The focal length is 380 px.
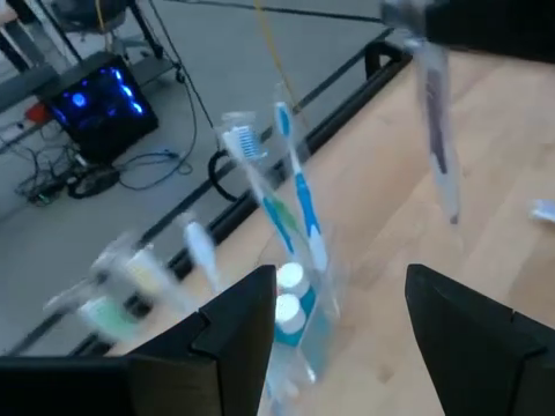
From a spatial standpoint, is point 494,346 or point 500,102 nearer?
point 494,346

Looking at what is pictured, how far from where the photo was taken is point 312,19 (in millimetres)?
3053

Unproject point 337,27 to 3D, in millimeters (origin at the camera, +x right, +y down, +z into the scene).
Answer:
(453, -1370, 2812)

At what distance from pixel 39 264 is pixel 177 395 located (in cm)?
221.6

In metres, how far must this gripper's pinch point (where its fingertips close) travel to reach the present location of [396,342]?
0.259

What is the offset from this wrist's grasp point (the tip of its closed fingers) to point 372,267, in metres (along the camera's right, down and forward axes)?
(0.082, 0.043, 0.279)

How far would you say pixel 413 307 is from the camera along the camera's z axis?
9.8cm

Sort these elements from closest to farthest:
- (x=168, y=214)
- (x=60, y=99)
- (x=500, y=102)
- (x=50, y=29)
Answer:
1. (x=500, y=102)
2. (x=168, y=214)
3. (x=60, y=99)
4. (x=50, y=29)

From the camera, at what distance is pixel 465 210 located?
40.1cm

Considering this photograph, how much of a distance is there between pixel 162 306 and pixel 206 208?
1.423 meters

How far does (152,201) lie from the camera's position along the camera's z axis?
1.996 m

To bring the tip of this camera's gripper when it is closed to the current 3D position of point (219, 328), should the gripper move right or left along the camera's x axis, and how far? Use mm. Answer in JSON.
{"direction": "left", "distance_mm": 29}

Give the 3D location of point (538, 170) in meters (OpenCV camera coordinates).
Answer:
(0.300, -0.043, 0.408)

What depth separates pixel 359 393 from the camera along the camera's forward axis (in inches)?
12.21

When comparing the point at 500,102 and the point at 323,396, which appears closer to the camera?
the point at 323,396

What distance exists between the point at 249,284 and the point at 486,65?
0.633 metres

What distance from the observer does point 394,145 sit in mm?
504

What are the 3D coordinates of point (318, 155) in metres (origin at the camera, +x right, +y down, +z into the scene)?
(0.059, -0.075, 0.532)

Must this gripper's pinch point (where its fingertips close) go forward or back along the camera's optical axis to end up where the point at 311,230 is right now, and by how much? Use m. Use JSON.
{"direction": "forward", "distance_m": 0.218}

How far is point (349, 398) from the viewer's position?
310 mm

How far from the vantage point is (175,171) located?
2.114m

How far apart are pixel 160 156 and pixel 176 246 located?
0.765m

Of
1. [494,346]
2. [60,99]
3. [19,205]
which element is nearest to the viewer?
[494,346]

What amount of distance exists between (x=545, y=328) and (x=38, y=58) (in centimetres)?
277.5

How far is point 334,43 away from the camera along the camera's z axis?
2648 millimetres

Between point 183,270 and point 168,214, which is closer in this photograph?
point 183,270

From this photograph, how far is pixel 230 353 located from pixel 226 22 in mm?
3821
